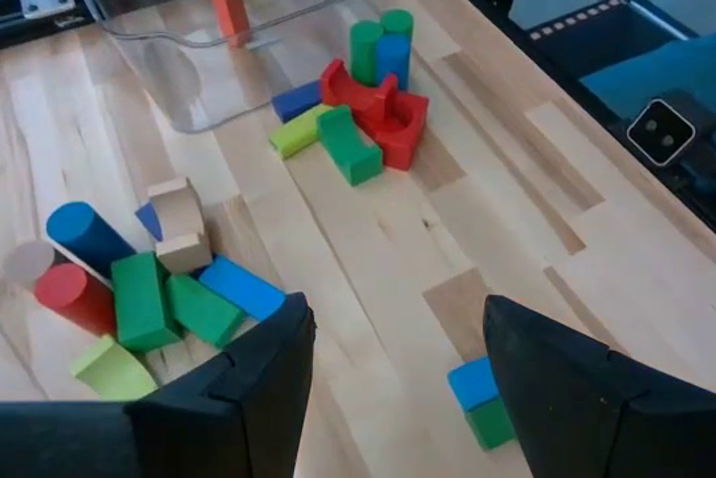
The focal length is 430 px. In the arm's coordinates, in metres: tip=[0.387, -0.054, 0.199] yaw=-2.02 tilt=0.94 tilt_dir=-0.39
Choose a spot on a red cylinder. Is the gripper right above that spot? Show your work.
Red cylinder: at (70, 292)
Spot straight below the gripper: (400, 444)
Error right in the image ≈ -0.191 m
Error up in the image ≈ 0.072 m
Image right, in the arm's axes = (cos(yaw), sin(yaw)) = (cos(-2.02), sin(-2.02)) = (-0.434, -0.901)
Image up, in the arm's axes = (-sin(yaw), cos(yaw)) = (0.901, -0.434)
Move = error right × image right + error up × image up = -0.191 × (-0.434, -0.901) + 0.072 × (0.901, -0.434) = (0.148, 0.141) m
Goal = tip + move = (0.387, -0.054) + (0.148, 0.141) = (0.535, 0.087) m
Distance to move = √(0.148² + 0.141²) = 0.204 m
Lined up (within 0.02 m)? 0.204 ≥ 0.02, so no
